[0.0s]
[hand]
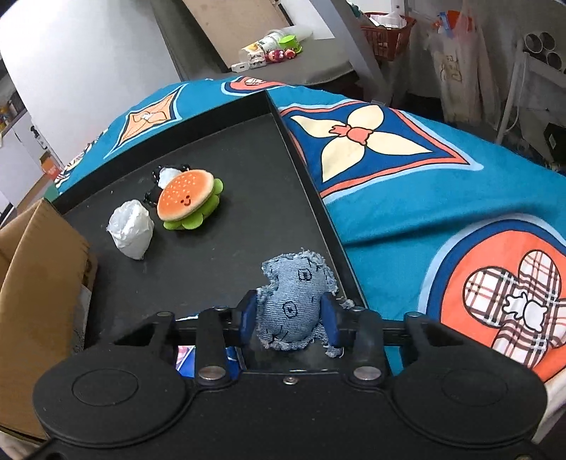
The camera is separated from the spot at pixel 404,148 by 226 millimetres.
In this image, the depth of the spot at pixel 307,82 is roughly 407 millimetres.
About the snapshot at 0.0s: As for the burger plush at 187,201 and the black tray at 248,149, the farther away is the black tray.
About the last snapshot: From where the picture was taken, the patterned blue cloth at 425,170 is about 204 millimetres away.
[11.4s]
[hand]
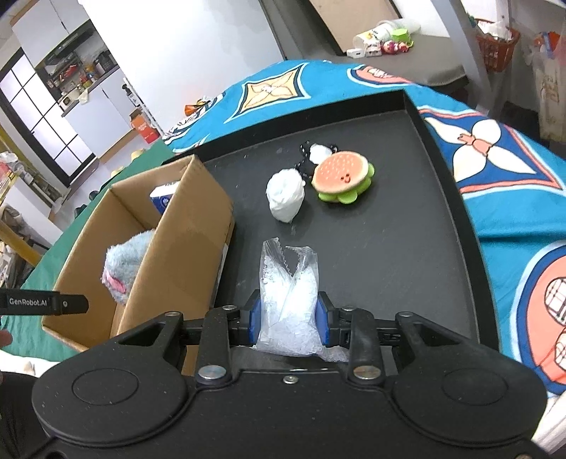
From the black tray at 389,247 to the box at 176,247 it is 173 millimetres.
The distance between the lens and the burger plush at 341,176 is 237 millimetres.
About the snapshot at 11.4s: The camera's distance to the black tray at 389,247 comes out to 215 millimetres.
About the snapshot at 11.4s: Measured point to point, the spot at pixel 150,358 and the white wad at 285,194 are 199 millimetres apart.
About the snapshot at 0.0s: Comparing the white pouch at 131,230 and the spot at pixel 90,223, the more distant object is the spot at pixel 90,223.
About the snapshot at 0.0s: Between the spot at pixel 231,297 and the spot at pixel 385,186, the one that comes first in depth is the spot at pixel 231,297.
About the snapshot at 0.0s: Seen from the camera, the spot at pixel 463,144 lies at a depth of 215 millimetres.
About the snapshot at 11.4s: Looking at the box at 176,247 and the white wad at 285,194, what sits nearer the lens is the box.
